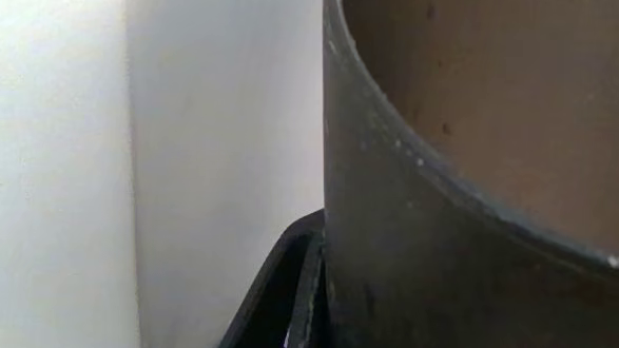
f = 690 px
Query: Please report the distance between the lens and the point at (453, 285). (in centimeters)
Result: 9 centimeters
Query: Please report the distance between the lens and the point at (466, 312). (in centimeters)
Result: 9 centimeters
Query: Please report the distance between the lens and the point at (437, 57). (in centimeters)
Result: 16 centimeters
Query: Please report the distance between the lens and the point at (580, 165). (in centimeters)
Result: 17 centimeters
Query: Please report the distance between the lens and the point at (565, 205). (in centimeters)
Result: 18 centimeters
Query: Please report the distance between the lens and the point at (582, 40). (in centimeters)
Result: 16 centimeters
